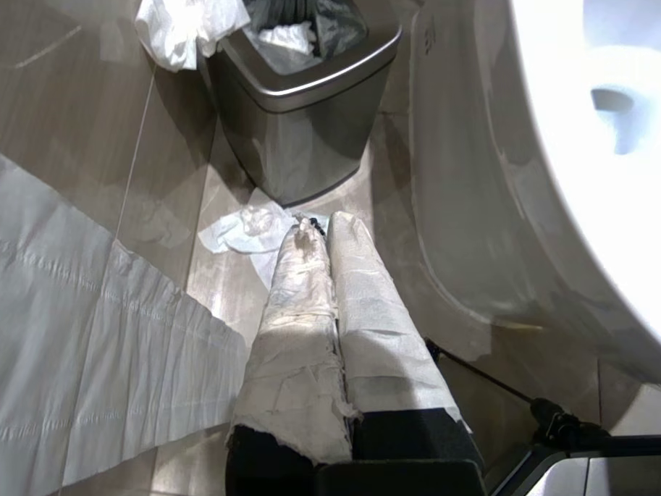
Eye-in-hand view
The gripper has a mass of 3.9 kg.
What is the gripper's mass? 3.9 kg
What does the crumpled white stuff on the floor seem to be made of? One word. Paper
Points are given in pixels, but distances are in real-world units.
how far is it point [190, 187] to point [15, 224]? The vector from point [190, 187] to point [15, 224] has a length of 22.9 in.
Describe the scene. A gripper with two fingers wrapped in worn, pale tape points down at crumpled white paper on a shiny floor. A grey bin with a dark liner stands just beyond it, with more white paper in it and beside it. A glossy white bathroom fixture is on the right, and pale pleated material is on the left.
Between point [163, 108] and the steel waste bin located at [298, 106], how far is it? A straight line from the steel waste bin located at [298, 106] to point [163, 108] would be 6.6 in long.
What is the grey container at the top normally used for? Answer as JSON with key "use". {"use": "holding trash"}
